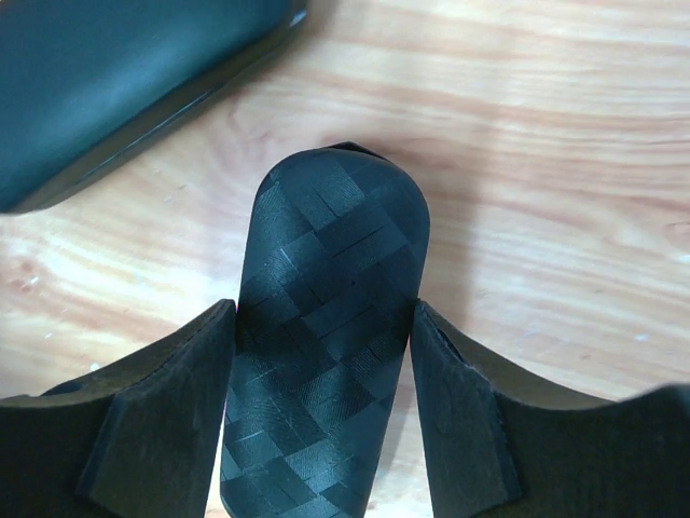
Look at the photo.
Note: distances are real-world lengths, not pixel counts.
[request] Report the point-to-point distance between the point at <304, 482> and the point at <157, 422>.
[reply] Approximately 8.6 cm.
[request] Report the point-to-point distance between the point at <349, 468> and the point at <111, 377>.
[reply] Approximately 9.8 cm.
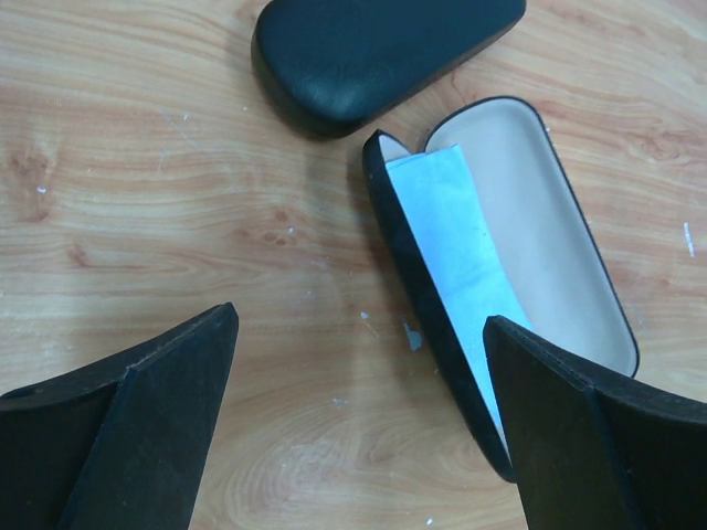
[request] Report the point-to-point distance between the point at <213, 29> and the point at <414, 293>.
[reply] Approximately 14.4 cm.
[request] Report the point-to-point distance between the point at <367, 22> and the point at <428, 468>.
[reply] Approximately 20.3 cm.
